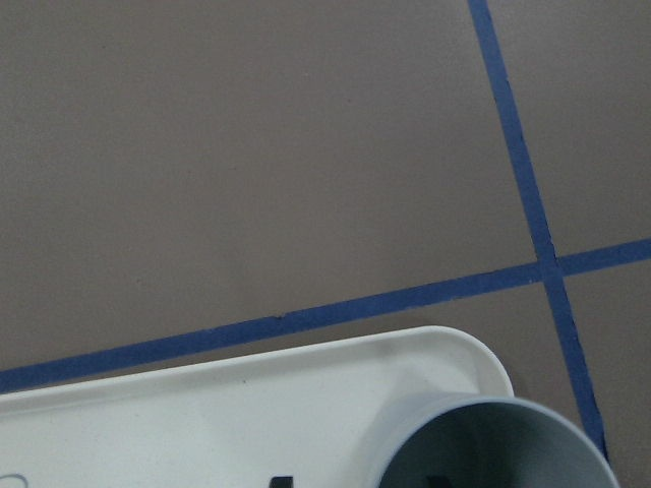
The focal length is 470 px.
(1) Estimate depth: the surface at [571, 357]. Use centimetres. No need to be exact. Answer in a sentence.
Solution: In camera coordinates, the surface at [571, 357] has a depth of 22 centimeters.
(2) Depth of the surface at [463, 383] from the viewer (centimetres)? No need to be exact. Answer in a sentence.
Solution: The surface at [463, 383] lies at roughly 22 centimeters from the camera.
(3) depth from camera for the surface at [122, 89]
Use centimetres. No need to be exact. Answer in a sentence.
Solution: The surface at [122, 89] sits 24 centimeters from the camera.
